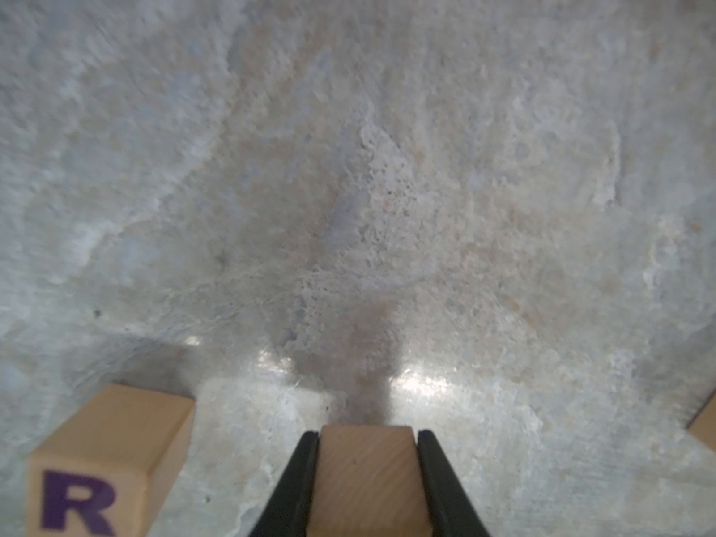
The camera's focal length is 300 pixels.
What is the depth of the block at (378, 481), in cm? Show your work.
Real size ~ 2.7 cm
Edge pixels: (314, 481), (422, 481)
Size in the image = 422 - 314 = 108 px
Depth = focal length * real size / size in the image = 300 * 2.7 / 108 = 7.5 cm
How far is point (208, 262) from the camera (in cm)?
9.6
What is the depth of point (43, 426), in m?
0.105
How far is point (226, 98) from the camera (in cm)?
8.4
